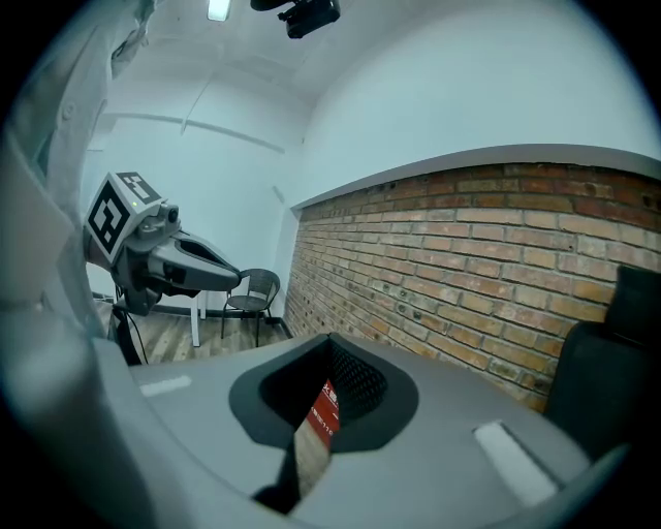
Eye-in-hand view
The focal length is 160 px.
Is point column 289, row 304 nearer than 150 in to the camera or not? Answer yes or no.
yes
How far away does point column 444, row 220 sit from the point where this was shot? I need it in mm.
About 519 mm from the camera.
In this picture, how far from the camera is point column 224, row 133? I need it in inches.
The camera is 49.1 in from point column 224, row 133.
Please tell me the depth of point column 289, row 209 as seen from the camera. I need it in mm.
The depth is 1711 mm.
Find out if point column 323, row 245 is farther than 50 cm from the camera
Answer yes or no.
yes
